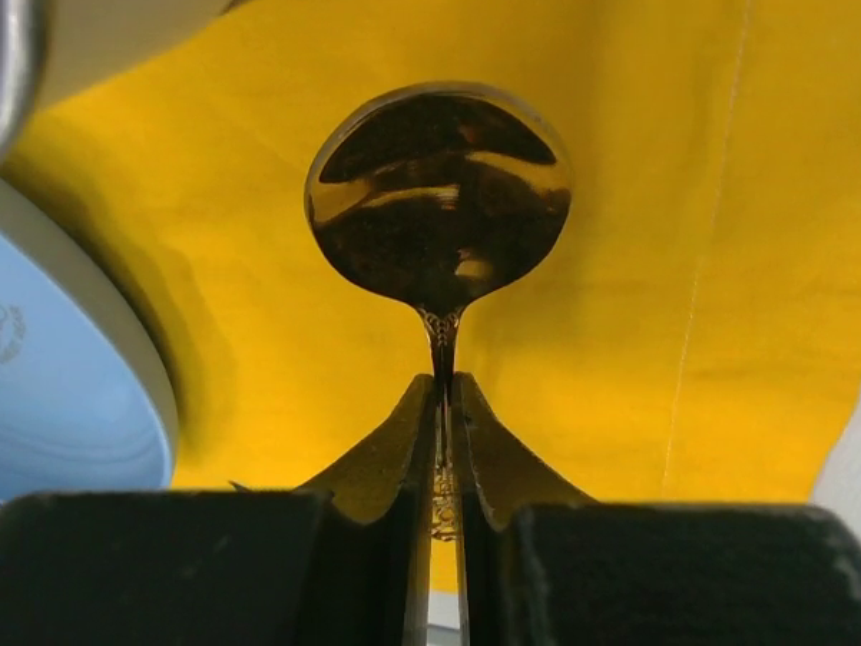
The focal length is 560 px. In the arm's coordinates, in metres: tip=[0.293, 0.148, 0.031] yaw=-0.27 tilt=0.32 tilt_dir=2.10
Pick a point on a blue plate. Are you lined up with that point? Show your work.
Blue plate: pixel (88, 401)
Spot straight below the gripper: (458, 342)
Gap right in the image: about -0.156 m
Gap up in the image: about -0.064 m
Image right, in the arm's axes = (cos(yaw), sin(yaw)) = (cos(-0.27), sin(-0.27)) = (0.964, -0.267)
Image up, in the arm's axes = (-sin(yaw), cos(yaw)) = (0.267, 0.964)
Move = gap right * image right + gap up * image up = -0.156 * (0.964, -0.267) + (-0.064) * (0.267, 0.964) = (-0.167, -0.020) m
New position = tip + move = (0.293, 0.148) + (-0.167, -0.020) = (0.126, 0.128) m
Distance to move = sqrt((-0.167)^2 + (-0.020)^2) = 0.168 m
Lined up (within 0.02 m)? 0.168 >= 0.02, so no
